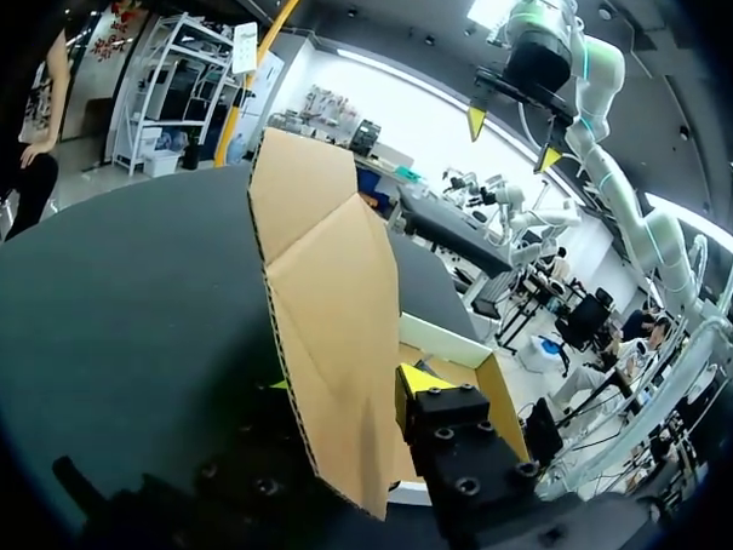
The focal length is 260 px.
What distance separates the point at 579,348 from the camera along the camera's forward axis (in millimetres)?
2313

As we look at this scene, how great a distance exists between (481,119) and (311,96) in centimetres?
505.4

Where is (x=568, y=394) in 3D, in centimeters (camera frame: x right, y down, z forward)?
(194.7, 115.7, 168.1)

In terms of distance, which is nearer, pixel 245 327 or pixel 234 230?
pixel 245 327

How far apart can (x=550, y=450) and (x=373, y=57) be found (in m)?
5.355

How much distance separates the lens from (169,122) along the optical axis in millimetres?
1826

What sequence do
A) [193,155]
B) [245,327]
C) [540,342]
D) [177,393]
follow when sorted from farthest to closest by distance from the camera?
[193,155] > [540,342] > [245,327] > [177,393]

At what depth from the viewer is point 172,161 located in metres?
2.047

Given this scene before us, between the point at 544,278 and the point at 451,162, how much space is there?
3.237 meters

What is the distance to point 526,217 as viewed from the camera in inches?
49.76

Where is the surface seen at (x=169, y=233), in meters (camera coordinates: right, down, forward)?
(-0.260, -0.054, 0.261)

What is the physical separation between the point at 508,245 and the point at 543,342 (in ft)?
3.920

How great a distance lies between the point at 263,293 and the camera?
26.3 cm

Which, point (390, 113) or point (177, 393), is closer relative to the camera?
point (177, 393)

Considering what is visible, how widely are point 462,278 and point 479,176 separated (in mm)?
3199

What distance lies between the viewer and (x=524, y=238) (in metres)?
2.046

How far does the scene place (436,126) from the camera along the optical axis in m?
4.046

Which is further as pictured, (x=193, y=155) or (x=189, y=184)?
(x=193, y=155)

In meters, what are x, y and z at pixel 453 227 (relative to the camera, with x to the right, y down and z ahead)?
(0.521, -0.285, 1.448)

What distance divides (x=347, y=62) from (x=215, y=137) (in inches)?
111.91

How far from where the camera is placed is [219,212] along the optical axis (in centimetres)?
36.7

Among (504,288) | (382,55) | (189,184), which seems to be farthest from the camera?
(382,55)

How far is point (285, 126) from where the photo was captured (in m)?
3.834
